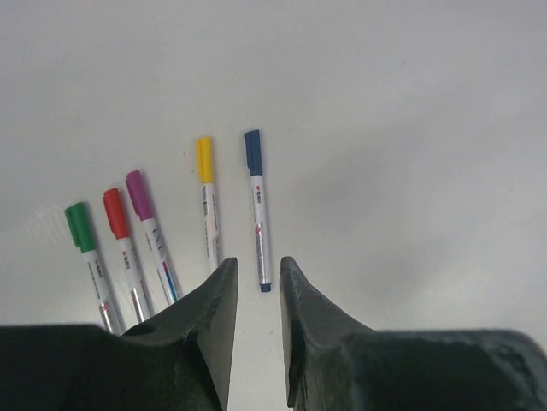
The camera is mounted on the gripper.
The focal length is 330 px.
The distance of the point at (x=305, y=74) from the blue cap at pixel (x=254, y=151) is about 9.2cm.
The distance of the blue-capped white pen at pixel (x=259, y=218) from the purple-capped white pen at pixel (x=152, y=233) is about 9.0cm.
The distance of the point at (x=244, y=161) from the yellow cap at pixel (x=203, y=159) is about 3.6cm.
The distance of the red-capped white pen at pixel (x=126, y=253) from the glossy white table at pixel (x=410, y=128) is about 27.9cm.
The distance of the green-capped white pen at pixel (x=91, y=255) from the yellow-capped white pen at pixel (x=208, y=211) is about 10.0cm.
The distance of the point at (x=322, y=68) from the point at (x=398, y=44) is about 8.3cm.
In camera coordinates, the yellow cap at pixel (x=203, y=159) has a depth of 28.3cm.
distance from the point at (x=299, y=13) to the point at (x=327, y=317) is roughly 31.2cm
